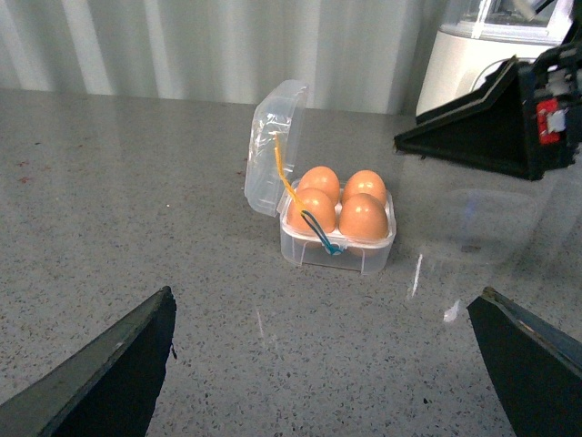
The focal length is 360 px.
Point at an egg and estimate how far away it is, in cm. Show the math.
Pixel: (320, 177)
Endpoints: (304, 175), (339, 189)
Apparent size = sqrt((339 - 304)**2 + (189 - 175)**2) = 38 px
Real size ~ 3.6 cm
Depth = focal length * real size / apparent size = 360 * 3.6 / 38 = 34.1 cm
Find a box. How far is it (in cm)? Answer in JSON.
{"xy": [279, 113], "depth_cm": 25.6}
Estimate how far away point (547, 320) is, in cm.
27.4
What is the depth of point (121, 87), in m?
0.748
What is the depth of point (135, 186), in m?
0.425
